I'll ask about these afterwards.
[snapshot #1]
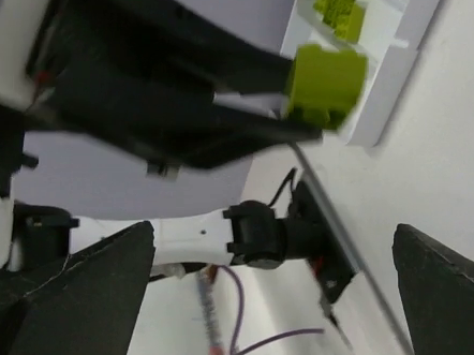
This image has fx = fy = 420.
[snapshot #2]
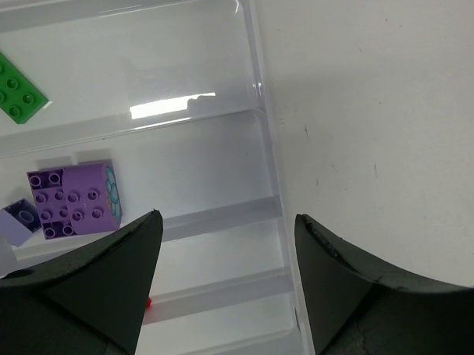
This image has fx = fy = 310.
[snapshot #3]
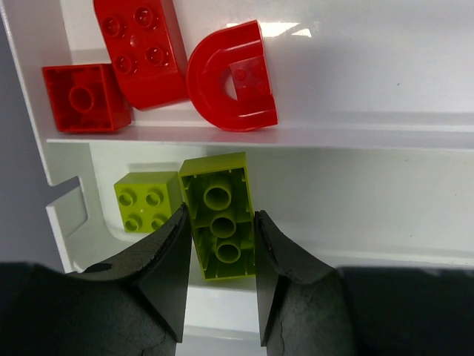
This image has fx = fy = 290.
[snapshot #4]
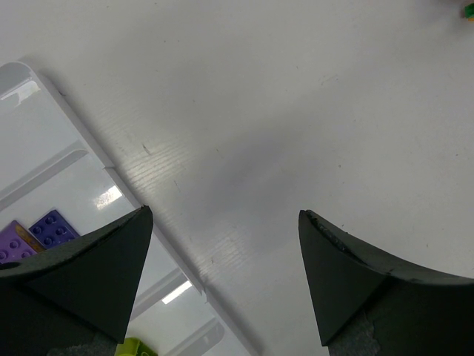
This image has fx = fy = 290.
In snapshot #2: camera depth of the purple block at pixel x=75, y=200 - 10.0 inches
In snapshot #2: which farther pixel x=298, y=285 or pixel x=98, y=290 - Pixel x=298, y=285
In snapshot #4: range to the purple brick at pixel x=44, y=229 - 12.4 inches
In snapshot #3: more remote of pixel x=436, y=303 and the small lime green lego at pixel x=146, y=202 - The small lime green lego at pixel x=146, y=202
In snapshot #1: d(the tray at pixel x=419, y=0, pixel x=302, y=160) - 13.1 inches
